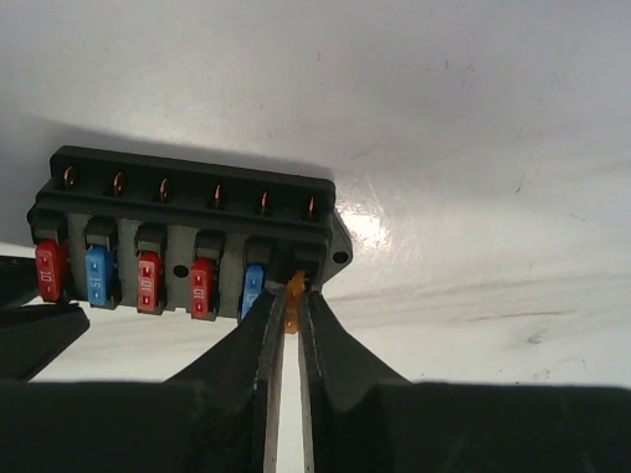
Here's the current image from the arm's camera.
Query: In order to align with the red fuse near [50, 253], should the arm translate left or right?
Result: Should be left.
Query: Relative to my gripper, is the small blue fuse near [99, 260] on the left or the right?
Result: Hmm, left.
Query: Can you tell how far the small blue fuse near [99, 260] is from the camera? Round it.
Result: Looks like 6 inches.
Query: I'd like the distance from the camera to the red fuse near [50, 253]. Round it.
Result: 6 inches.
